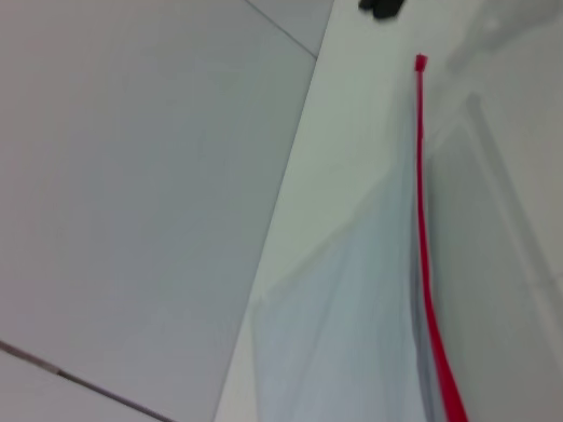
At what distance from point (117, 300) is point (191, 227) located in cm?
7.7

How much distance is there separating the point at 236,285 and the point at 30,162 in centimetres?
16.7

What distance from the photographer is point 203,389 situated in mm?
445

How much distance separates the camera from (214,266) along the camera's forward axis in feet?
1.552

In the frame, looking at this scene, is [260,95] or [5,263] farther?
[260,95]

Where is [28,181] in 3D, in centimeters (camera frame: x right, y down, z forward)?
(-15.5, -1.8, 40.3)

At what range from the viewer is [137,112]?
462 millimetres

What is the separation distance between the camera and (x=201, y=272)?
0.466m

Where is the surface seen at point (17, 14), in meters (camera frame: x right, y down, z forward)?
(-0.170, -0.127, 0.422)

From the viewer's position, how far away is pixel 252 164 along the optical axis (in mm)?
517

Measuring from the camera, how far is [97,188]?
0.431 m

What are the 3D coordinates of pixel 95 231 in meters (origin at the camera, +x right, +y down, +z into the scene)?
(-0.120, 0.013, 0.423)

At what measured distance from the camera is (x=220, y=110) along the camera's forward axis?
1.674 feet

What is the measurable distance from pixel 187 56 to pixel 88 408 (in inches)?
10.35

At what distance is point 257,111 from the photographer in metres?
0.533

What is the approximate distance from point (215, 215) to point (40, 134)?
0.135 m

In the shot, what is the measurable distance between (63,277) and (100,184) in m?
0.068

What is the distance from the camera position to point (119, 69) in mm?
461

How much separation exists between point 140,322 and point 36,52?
18.8 centimetres

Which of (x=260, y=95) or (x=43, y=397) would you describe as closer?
(x=43, y=397)
